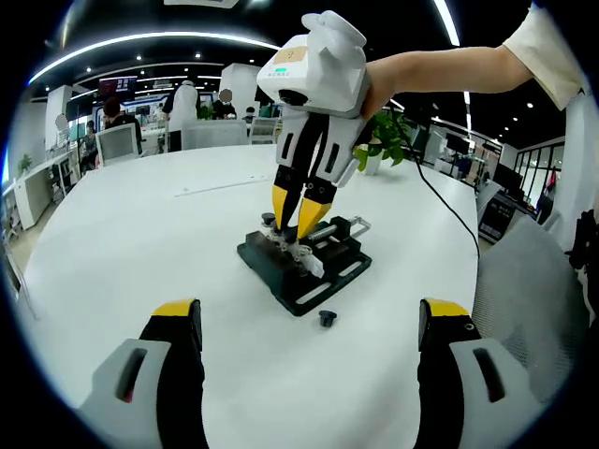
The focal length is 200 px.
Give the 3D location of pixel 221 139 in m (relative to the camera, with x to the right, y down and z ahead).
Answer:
(-0.593, -0.534, 1.203)

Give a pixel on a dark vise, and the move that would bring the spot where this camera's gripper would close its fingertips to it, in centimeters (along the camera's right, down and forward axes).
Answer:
(301, 277), offset (-0.9, 0.7, 9.2)

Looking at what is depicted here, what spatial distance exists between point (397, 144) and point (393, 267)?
0.58 meters

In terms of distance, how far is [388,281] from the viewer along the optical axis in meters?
0.25

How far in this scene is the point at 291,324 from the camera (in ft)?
0.59

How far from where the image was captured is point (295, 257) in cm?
20.4

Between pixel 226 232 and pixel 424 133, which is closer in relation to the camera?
pixel 226 232

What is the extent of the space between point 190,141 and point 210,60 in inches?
199.93

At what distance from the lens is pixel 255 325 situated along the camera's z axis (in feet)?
0.56

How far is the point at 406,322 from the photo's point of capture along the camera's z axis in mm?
187

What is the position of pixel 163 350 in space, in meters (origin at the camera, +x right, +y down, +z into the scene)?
(-0.057, 0.053, 0.049)

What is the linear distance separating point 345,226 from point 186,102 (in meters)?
2.35

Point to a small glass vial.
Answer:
(301, 255)

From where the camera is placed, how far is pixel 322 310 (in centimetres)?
19.9

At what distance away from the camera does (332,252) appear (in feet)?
0.83

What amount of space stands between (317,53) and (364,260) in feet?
0.86

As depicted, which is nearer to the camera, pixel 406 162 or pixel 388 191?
pixel 388 191

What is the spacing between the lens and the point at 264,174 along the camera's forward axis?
0.60 meters

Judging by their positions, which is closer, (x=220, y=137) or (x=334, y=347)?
(x=334, y=347)
